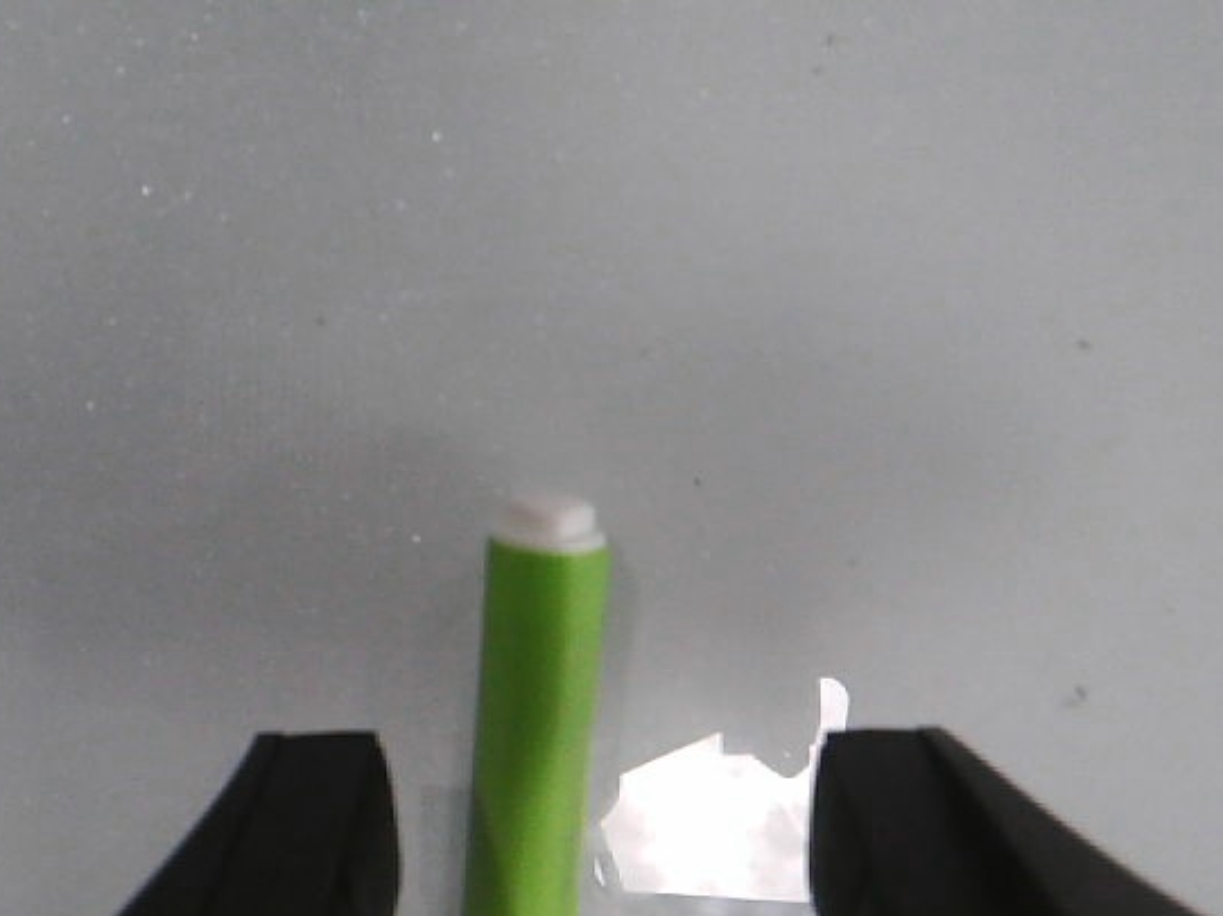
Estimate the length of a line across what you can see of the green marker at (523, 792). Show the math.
True size: about 1.5 cm
Endpoints: (473, 789), (584, 797)
Apparent size = sqrt((584 - 473)^2 + (797 - 789)^2) = 111 px
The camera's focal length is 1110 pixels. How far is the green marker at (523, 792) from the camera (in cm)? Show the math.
Depth = focal length * true size / apparent size = 1110 * 1.5 / 111 = 15.0 cm
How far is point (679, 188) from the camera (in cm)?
14.6
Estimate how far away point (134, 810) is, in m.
0.155
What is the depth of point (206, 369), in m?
0.147
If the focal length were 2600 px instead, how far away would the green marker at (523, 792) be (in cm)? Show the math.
Depth = focal length * true size / apparent size = 2600 * 1.5 / 111 = 35.1 cm
